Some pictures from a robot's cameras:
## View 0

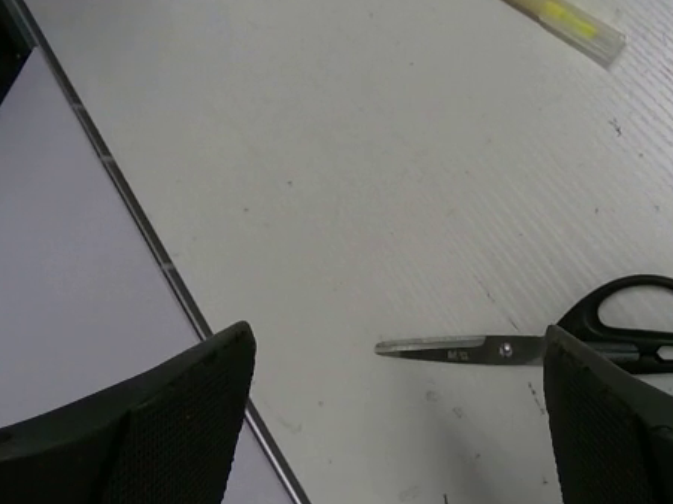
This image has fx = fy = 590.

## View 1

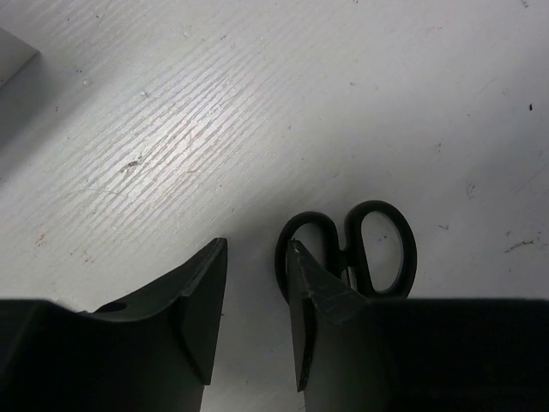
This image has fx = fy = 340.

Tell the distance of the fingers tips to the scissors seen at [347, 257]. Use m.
0.043 m.
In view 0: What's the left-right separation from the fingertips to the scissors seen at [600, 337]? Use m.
0.083 m right.
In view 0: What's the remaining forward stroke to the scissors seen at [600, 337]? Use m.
0.056 m.
